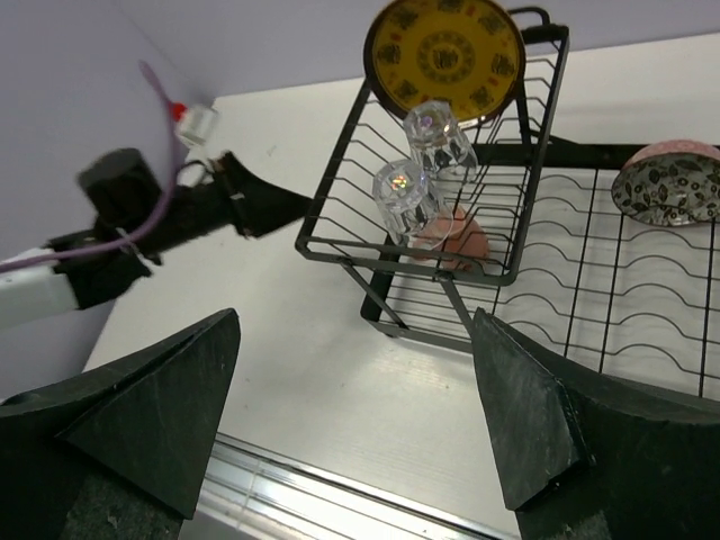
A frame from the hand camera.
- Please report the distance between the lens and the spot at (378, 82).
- About 45.0 cm.
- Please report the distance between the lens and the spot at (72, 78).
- About 81.6 cm.
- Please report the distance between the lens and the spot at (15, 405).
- About 7.3 cm.
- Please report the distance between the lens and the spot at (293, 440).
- About 61.0 cm.
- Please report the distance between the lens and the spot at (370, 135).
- About 80.2 cm.
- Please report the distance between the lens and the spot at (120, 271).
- About 46.7 cm.
